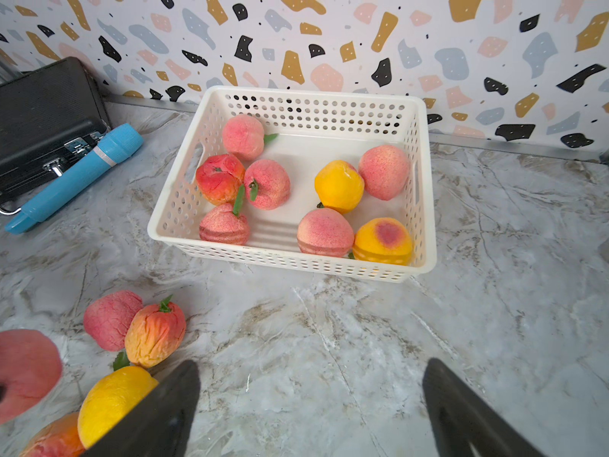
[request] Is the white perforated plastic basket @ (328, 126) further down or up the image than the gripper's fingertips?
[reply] The white perforated plastic basket @ (328, 126) is further up in the image.
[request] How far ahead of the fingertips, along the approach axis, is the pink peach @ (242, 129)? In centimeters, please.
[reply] 34.3 cm or so.
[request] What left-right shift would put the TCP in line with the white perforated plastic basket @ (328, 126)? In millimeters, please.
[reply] For the white perforated plastic basket @ (328, 126): 25 mm to the right.
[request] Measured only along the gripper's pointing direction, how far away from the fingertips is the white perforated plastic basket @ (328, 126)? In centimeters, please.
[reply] 40.2 cm more.
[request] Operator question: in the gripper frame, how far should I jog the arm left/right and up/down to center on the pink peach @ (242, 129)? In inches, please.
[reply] To center the pink peach @ (242, 129) on the tool axis, the gripper moves 4.3 in to the left and 1.5 in up.
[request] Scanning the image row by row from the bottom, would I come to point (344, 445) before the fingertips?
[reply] Yes.
